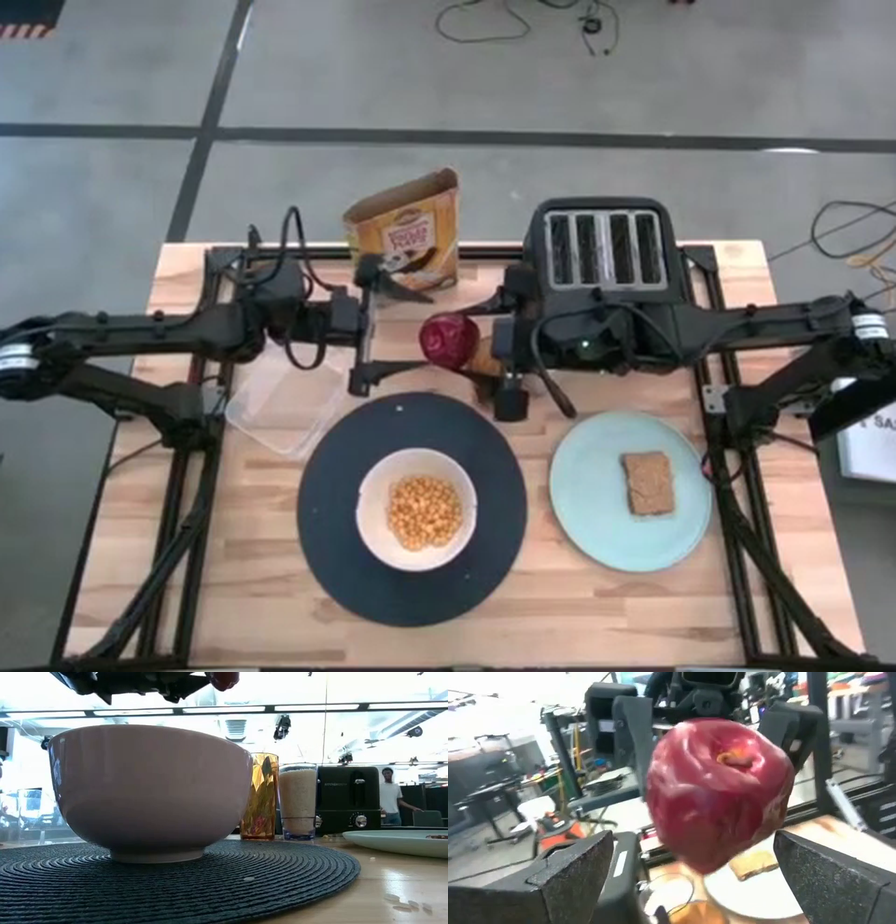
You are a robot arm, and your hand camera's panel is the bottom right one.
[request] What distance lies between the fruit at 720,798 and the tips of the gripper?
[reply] Something like 1.2 inches.
